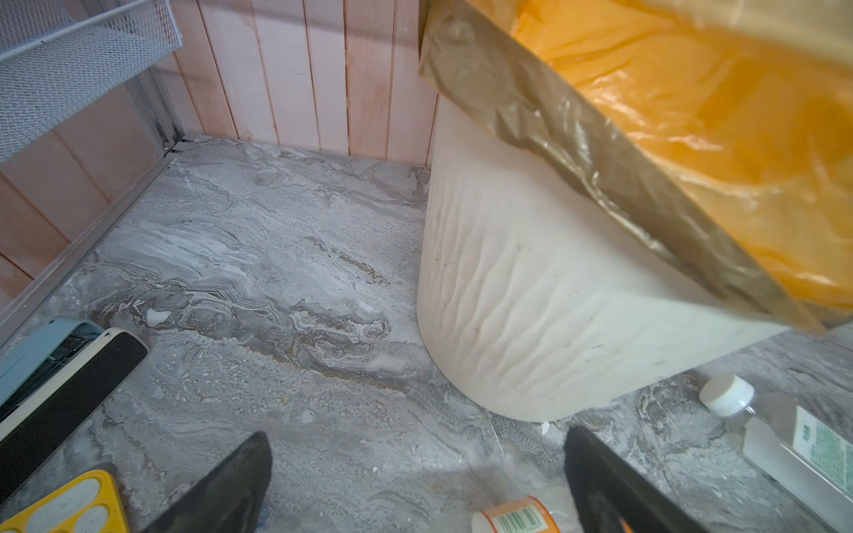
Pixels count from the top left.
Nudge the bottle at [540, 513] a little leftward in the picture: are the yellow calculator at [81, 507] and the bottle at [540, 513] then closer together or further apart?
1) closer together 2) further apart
1

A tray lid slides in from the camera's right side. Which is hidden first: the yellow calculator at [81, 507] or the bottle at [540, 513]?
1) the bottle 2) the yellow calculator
1

